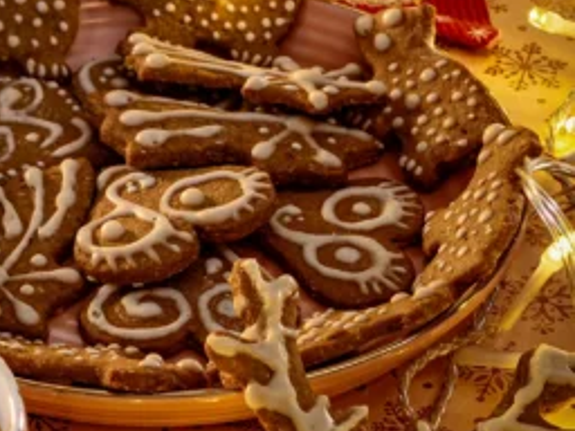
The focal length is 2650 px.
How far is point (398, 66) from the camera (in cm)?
69.7
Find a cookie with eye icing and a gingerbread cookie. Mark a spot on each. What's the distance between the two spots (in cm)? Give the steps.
Cookie with eye icing: pixel (167, 218), depth ~ 63.9 cm
Gingerbread cookie: pixel (232, 140), depth ~ 67.3 cm
Difference in the image plane ~ 2.5 cm
Depth difference = 67.3 - 63.9 = 3.4 cm
Total distance = sqrt(difference in the image plane**2 + depth difference**2) = sqrt(2.5**2 + 3.4**2) = 4.2 cm
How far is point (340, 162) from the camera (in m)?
0.672
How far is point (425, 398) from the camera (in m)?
0.631
